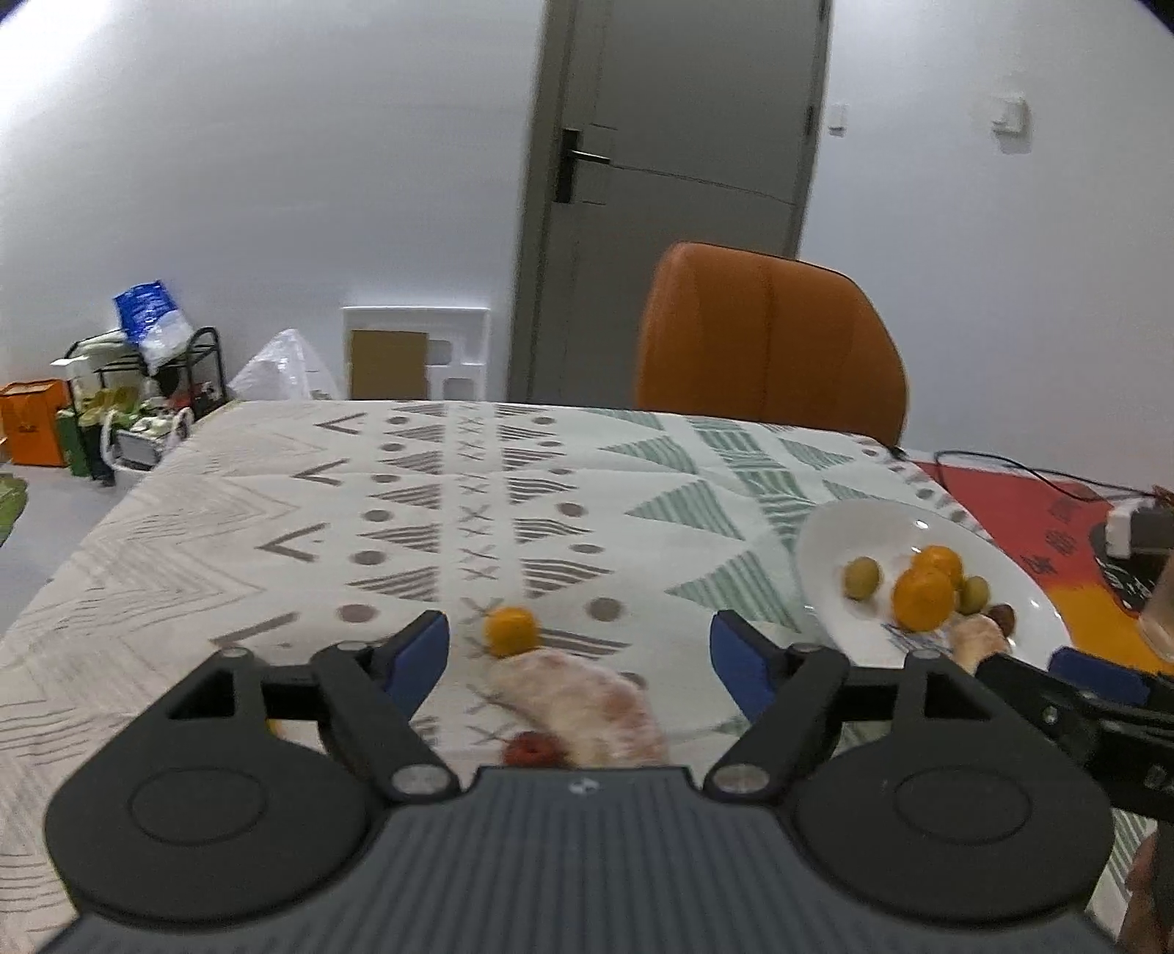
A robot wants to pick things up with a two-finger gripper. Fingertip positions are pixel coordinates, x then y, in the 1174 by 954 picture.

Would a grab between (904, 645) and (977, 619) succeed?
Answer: No

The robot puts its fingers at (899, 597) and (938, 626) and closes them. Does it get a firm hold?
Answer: No

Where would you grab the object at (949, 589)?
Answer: [[881, 585], [945, 646]]

